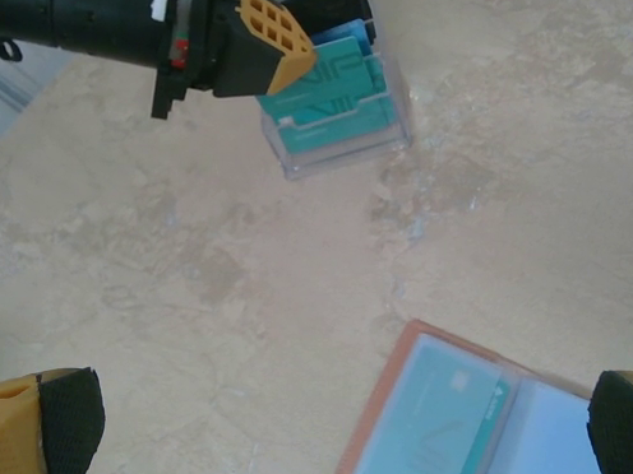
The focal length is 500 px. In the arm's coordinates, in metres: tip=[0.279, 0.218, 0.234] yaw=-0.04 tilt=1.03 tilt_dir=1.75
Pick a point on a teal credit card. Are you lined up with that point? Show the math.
Teal credit card: at (434, 435)
Going straight down, the gripper lands at: (478, 466)
Gap right in the picture ≈ -0.023 m
Gap up in the picture ≈ 0.016 m
Picture right, in the arm's axes = (cos(yaw), sin(yaw)) = (cos(-0.04), sin(-0.04)) = (0.999, -0.040)
Picture up, in the arm's axes = (-sin(yaw), cos(yaw)) = (0.040, 0.999)
Move = gap right × picture right + gap up × picture up = -0.023 × (0.999, -0.040) + 0.016 × (0.040, 0.999) = (-0.022, 0.017) m
Goal = tip + move = (0.279, 0.218) + (-0.022, 0.017) = (0.257, 0.235) m
Distance to move = √((-0.022)² + 0.017²) = 0.028 m
Lined up (within 0.02 m)? 0.028 ≥ 0.02, so no
